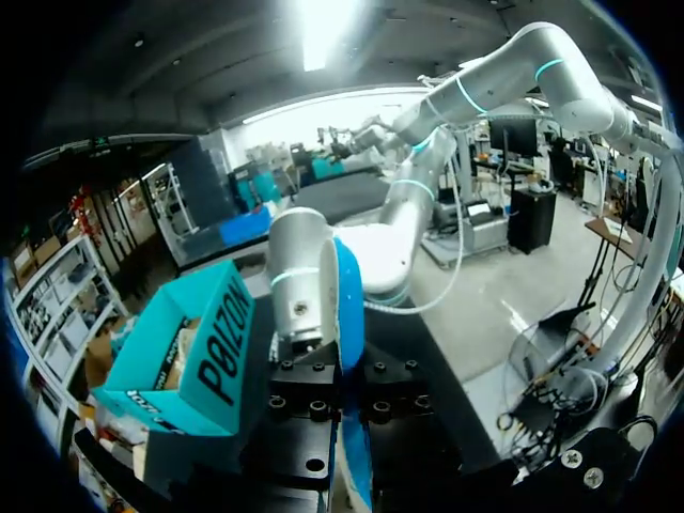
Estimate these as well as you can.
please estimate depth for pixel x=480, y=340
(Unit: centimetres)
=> 107.9 centimetres
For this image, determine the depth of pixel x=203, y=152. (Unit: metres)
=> 1.228 metres
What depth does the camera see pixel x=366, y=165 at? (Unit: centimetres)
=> 279.5 centimetres
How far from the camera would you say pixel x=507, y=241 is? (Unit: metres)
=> 1.700 metres
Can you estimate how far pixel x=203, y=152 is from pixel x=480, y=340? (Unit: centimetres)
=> 217.4 centimetres
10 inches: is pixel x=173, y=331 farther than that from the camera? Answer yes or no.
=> yes
